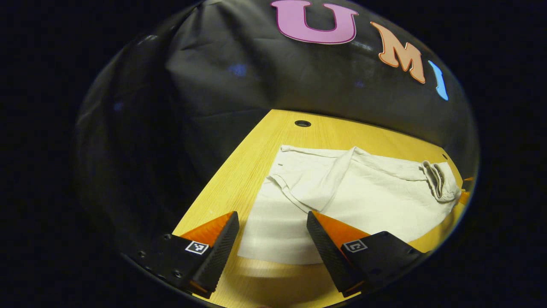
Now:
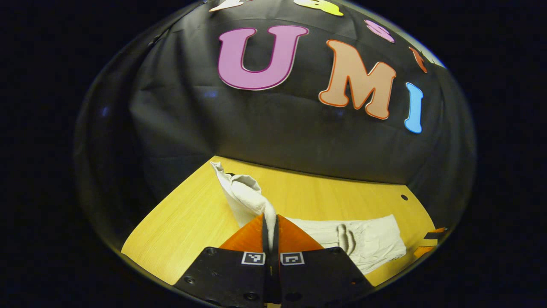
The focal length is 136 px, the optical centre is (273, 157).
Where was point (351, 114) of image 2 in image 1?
[402, 75]
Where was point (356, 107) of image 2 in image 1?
[404, 69]
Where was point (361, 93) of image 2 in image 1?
[405, 60]
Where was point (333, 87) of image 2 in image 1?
[387, 51]
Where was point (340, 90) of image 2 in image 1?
[392, 55]
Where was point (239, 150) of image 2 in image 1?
[308, 101]
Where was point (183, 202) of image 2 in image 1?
[268, 152]
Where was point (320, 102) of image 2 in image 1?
[380, 61]
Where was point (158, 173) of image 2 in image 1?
[203, 139]
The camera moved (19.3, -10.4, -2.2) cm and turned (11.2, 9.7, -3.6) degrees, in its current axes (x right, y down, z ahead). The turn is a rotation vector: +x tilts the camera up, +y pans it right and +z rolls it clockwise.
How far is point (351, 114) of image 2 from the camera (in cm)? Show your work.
In image 1: (402, 75)
Lens distortion: too large to triangulate
Depth ~ 41.3 cm
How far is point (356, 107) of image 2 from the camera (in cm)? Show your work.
In image 1: (404, 69)
Lens distortion: too large to triangulate
Depth ~ 39.4 cm
